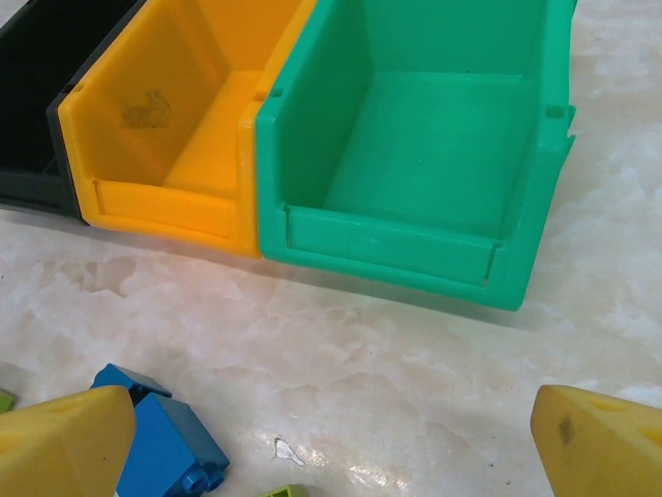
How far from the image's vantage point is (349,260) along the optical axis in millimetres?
183

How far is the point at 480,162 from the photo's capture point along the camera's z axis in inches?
9.16

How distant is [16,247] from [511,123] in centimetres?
34.6

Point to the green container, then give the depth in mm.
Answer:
(435,155), 242 mm

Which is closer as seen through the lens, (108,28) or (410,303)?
(410,303)

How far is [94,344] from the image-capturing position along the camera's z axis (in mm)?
234

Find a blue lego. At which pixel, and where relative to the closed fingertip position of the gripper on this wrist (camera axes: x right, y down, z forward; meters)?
(166,446), offset (-0.068, 0.044, 0.071)

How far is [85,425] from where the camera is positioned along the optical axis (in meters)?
0.076

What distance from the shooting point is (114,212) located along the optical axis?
0.756 feet

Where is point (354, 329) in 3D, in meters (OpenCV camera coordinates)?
(0.012, 0.038, 0.204)

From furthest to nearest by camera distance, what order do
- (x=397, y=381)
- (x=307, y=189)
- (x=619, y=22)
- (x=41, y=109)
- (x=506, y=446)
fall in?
(x=41, y=109)
(x=619, y=22)
(x=307, y=189)
(x=397, y=381)
(x=506, y=446)

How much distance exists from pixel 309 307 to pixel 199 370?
66mm

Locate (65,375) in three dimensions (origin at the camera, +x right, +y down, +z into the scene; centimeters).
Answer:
(-15.1, 6.9, 22.8)

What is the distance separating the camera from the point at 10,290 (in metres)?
0.271

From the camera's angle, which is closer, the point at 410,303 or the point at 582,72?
the point at 410,303

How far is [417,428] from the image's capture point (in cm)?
17.6

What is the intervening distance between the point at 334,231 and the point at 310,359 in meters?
0.066

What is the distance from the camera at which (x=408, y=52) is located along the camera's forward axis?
0.268 metres

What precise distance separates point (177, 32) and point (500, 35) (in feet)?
0.677
